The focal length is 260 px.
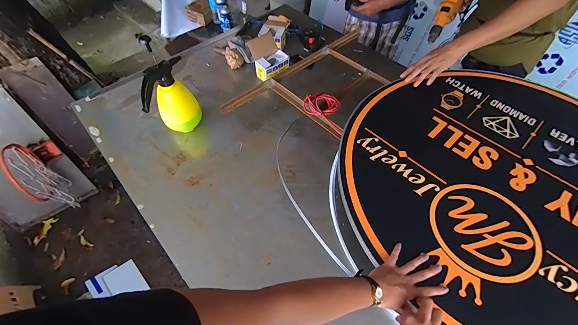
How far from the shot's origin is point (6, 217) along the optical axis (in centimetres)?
160.6

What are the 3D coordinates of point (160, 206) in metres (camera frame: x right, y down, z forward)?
(-0.409, 0.141, 0.836)

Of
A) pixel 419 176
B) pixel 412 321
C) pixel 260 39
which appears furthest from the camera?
pixel 260 39

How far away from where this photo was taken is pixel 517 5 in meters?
0.74

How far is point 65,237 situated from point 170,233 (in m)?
1.36

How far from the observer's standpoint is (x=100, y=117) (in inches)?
42.73

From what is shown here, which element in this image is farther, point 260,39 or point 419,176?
point 260,39

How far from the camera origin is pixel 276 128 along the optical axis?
1.01 meters

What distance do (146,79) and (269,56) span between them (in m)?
0.52

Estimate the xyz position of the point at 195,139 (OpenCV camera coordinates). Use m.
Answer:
(-0.358, -0.088, 1.002)

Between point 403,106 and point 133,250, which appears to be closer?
point 403,106

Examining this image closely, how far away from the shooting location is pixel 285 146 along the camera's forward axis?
0.95 metres

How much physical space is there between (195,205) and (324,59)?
93.5cm

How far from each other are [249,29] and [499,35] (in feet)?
3.55

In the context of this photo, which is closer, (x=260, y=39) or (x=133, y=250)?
(x=260, y=39)

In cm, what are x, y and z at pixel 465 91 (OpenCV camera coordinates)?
(60.0, -24.2, 89.2)

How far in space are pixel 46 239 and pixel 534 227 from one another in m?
2.34

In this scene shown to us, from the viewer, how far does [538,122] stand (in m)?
0.81

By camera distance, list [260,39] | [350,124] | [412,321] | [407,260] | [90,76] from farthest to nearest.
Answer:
[90,76] → [260,39] → [350,124] → [407,260] → [412,321]

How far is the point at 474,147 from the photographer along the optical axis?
2.499ft

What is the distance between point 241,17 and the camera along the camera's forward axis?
1.66m

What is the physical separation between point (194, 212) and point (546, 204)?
37.60 inches

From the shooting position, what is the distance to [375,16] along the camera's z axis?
1301mm
